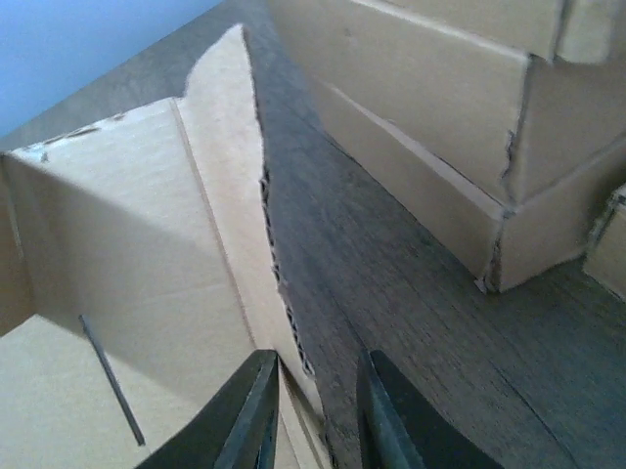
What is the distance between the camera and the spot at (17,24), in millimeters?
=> 500 mm
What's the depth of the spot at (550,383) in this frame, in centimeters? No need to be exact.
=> 16 cm
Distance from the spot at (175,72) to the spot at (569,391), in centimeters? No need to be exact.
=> 48 cm
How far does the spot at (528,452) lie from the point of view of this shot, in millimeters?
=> 150 mm
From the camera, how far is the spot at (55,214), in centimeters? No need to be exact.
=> 13 cm
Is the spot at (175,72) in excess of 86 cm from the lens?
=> No
